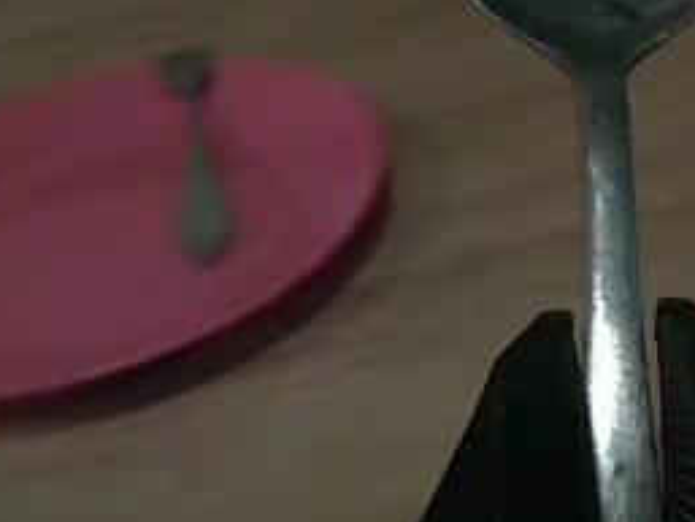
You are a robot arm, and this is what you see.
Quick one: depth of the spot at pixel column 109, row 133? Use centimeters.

42.8

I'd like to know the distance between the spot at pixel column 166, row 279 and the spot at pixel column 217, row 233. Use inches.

0.9

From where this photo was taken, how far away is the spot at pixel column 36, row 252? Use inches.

14.6

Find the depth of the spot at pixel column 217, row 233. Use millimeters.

351

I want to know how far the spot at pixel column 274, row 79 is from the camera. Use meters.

0.423

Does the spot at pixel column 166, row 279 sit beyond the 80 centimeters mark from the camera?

no

